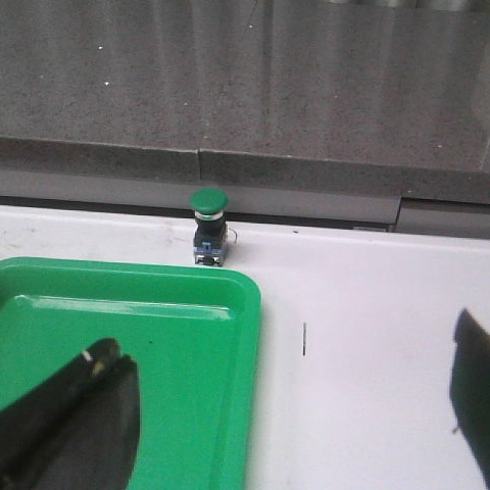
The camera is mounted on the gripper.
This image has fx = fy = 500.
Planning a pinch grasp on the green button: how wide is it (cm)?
3.8
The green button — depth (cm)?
49.4
